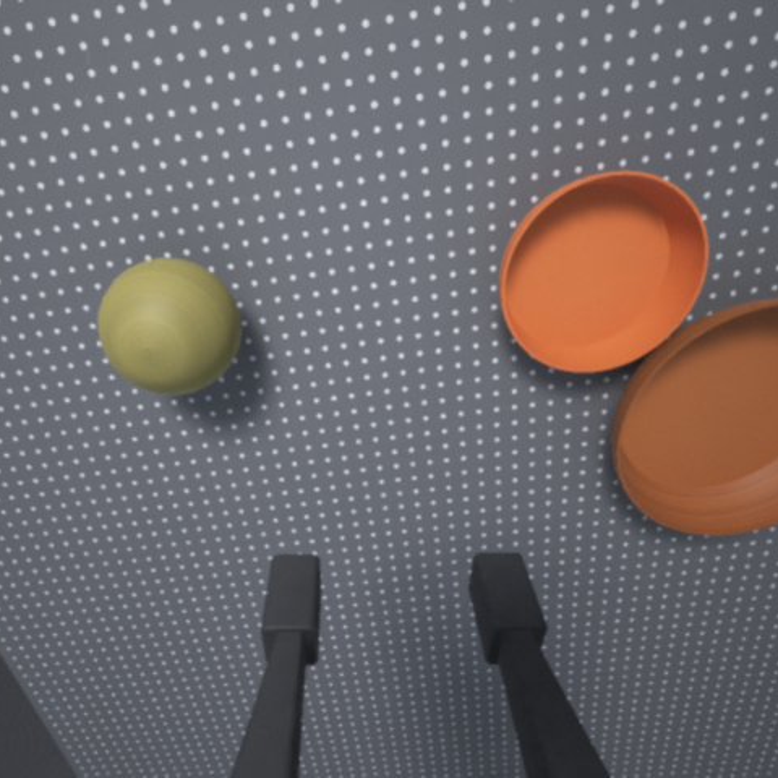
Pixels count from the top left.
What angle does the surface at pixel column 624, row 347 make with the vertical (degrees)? 12
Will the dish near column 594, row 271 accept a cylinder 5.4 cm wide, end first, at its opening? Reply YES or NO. YES.
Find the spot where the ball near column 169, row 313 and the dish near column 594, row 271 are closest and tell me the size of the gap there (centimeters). 11.0
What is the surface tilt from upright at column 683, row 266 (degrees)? 15
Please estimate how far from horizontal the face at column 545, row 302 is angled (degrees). 0
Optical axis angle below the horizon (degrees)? 65
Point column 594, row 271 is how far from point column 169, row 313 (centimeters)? 18.1
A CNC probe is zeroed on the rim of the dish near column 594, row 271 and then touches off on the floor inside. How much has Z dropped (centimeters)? 1.8
